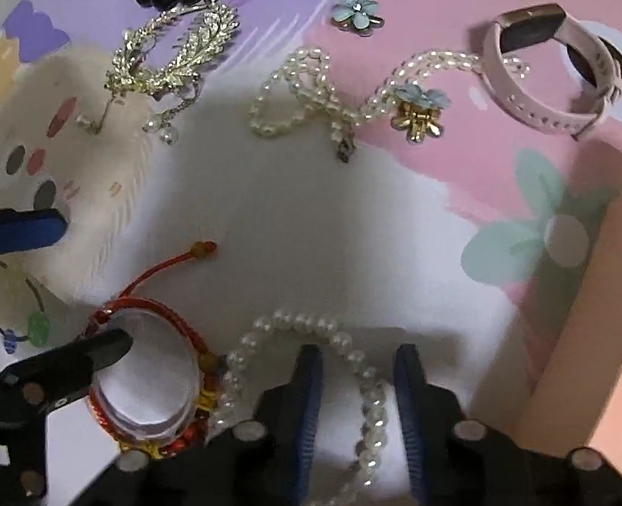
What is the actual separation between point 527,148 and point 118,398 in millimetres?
195

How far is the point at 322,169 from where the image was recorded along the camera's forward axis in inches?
5.74

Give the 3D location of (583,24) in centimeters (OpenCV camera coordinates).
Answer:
(14.3, -12.6, 14.6)

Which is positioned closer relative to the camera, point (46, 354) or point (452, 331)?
point (46, 354)

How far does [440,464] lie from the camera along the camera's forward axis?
0.07 meters

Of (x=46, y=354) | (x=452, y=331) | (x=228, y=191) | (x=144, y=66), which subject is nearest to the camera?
(x=46, y=354)

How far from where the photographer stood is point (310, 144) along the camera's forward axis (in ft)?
0.49

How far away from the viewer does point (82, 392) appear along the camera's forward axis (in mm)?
110

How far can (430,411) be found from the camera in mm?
85

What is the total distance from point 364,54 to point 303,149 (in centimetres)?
5.3

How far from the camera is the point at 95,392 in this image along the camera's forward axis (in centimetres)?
13.8

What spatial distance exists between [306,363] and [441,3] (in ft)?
0.57

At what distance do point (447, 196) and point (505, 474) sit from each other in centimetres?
10.2

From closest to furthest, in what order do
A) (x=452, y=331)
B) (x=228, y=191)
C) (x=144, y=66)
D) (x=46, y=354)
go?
(x=46, y=354), (x=452, y=331), (x=228, y=191), (x=144, y=66)

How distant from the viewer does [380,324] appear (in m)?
0.13

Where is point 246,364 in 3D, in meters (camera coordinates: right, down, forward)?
(-0.023, 0.039, 0.134)

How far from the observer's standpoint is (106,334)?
12.6 cm

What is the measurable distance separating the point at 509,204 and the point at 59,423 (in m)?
0.21

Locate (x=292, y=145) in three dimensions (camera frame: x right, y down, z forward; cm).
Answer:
(-0.8, -4.2, 15.0)

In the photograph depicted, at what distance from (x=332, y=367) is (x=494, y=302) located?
6.2cm

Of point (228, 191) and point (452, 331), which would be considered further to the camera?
point (228, 191)

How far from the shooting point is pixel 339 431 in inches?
4.95
